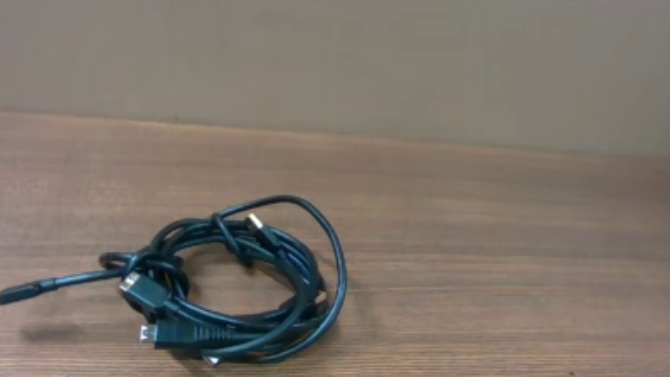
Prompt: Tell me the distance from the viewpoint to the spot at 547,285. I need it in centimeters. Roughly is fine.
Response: 42 centimeters

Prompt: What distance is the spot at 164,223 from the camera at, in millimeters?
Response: 430 millimeters

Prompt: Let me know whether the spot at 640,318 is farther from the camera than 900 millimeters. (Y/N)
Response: N

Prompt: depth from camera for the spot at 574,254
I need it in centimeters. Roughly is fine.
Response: 47 centimeters

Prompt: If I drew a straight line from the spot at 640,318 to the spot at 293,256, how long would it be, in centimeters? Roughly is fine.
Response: 27 centimeters

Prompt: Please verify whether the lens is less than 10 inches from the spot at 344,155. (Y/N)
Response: N

